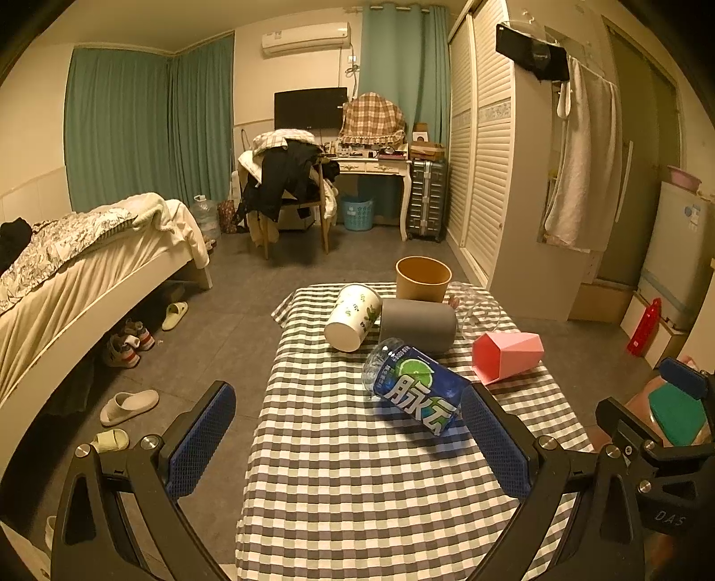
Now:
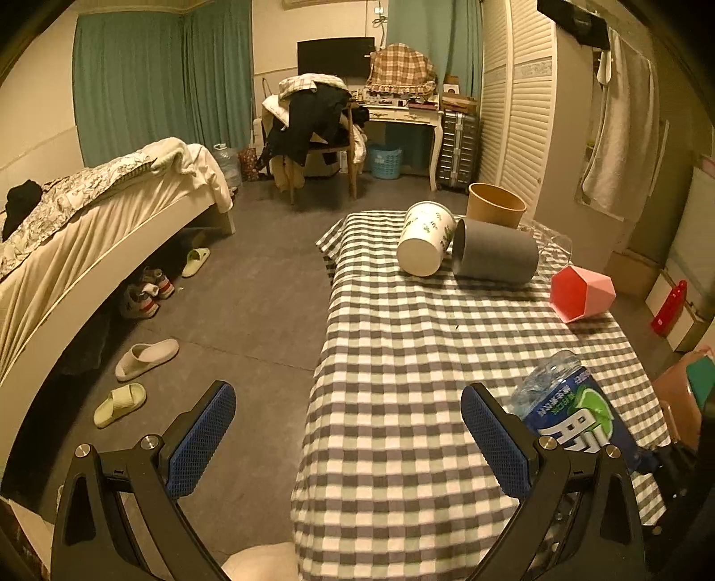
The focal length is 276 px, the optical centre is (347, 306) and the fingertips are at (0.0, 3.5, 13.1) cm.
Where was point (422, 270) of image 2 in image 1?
[346, 347]
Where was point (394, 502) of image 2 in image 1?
[300, 550]
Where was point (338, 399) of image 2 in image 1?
[265, 454]
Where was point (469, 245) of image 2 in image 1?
[384, 326]
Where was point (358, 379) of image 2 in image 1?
[281, 440]
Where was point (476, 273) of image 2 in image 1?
[398, 345]
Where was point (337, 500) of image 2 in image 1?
[257, 544]
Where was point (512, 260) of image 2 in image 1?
[428, 334]
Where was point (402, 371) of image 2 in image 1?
[317, 435]
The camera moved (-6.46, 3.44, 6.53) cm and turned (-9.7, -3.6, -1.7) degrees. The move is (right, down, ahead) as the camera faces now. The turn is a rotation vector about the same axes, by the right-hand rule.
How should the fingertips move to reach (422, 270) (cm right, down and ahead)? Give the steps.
In image 1: (346, 347)
Lens distortion: small
With the camera's turn undone = (346, 347) rotated by (9.7, 3.6, 1.7) degrees = (363, 300)
Shift in x = 363 − 422 = -59 px
Pixels from centre = 363 − 347 = 16 px
Depth = (focal length × move right − pixels from centre × move ahead) / shift = (276 × (-6.46) − 16 × 6.53) / (-59) = (-1782.96 − 104.48) / (-59) = -1887.44 / (-59) = 32.0 cm
Right of the camera ≈ 9.0 cm
Down from the camera ≈ -4.2 cm
Offset = (right, down, depth) − fingertips = (9.0, -4.2, 32.0) − (0.0, 3.5, 13.1) = (9.0, -7.7, 18.9) cm
Between the fingers? no
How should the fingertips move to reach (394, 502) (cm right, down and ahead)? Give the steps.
In image 1: (300, 550)
Lens distortion: too large to triangulate
Estimated depth ≈ 14.4 cm
Right of the camera ≈ 3.1 cm
Down from the camera ≈ 12.7 cm
Offset = (right, down, depth) − fingertips = (3.1, 12.7, 14.4) − (0.0, 3.5, 13.1) = (3.1, 9.2, 1.3) cm
Between the fingers? no
